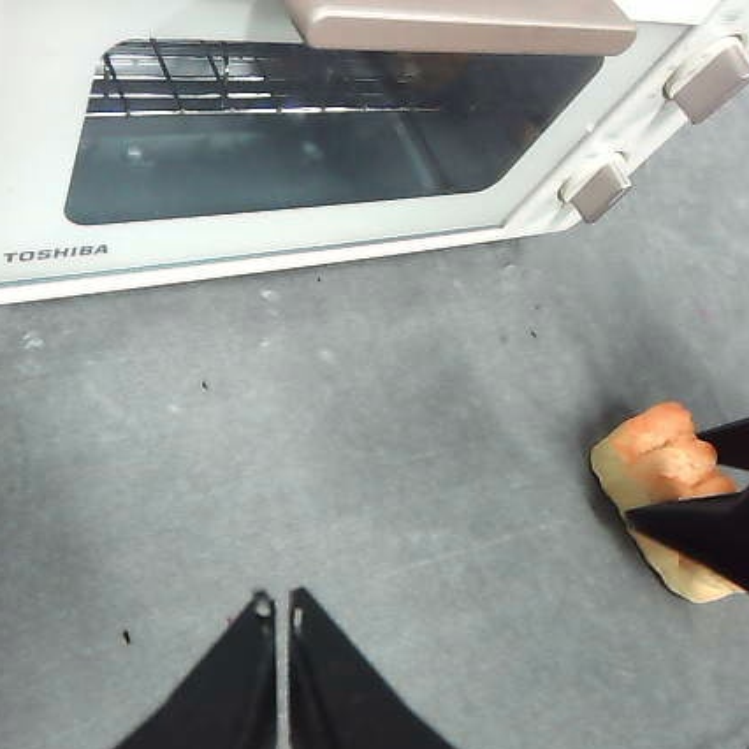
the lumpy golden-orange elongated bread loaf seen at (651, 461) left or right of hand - right
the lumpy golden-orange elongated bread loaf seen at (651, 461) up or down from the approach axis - down
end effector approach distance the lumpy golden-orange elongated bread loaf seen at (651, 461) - 0.28 m
